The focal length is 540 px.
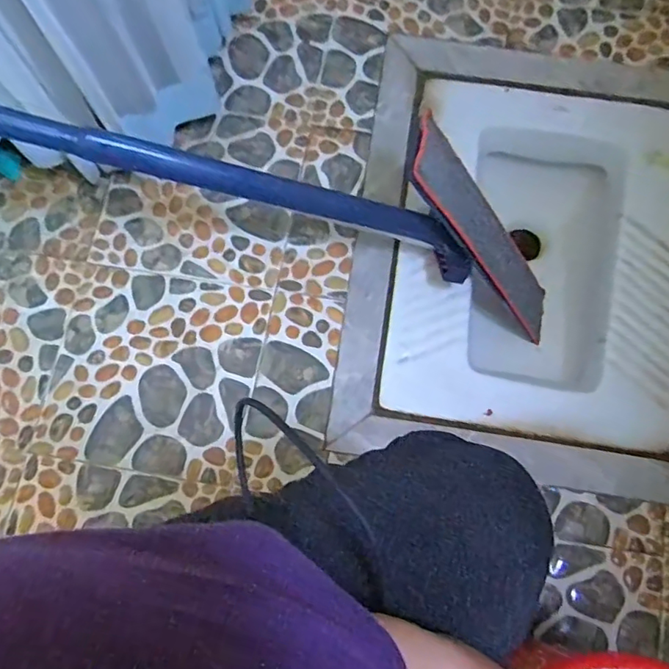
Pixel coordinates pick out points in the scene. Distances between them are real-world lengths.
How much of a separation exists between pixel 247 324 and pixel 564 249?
65.5cm

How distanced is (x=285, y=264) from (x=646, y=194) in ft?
2.160

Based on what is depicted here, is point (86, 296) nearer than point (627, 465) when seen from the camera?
No

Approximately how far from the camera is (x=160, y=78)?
0.837 meters

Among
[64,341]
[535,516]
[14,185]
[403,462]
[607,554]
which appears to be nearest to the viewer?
[535,516]

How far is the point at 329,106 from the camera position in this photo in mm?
998

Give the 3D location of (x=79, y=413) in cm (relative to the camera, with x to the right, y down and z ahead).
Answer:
(-38.0, 12.2, 82.7)

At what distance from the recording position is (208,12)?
927 millimetres

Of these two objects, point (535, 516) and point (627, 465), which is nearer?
point (535, 516)

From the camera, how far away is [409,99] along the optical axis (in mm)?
1018

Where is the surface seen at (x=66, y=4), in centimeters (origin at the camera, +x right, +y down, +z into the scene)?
(-31.3, -38.2, 70.6)

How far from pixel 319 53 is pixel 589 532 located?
93.1 centimetres

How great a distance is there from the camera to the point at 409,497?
375mm

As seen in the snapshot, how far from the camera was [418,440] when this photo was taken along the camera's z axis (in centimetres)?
39.0

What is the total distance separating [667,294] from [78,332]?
951 millimetres

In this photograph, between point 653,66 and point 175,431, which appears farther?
point 653,66

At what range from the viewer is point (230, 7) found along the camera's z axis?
0.996 meters

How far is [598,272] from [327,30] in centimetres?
65.9

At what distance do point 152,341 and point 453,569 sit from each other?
64.1 centimetres

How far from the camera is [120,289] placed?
0.896 meters

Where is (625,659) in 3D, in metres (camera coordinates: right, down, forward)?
(0.358, 0.400, 0.605)

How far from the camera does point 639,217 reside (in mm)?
970

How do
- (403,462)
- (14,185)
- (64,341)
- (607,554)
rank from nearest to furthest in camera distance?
1. (403,462)
2. (607,554)
3. (64,341)
4. (14,185)
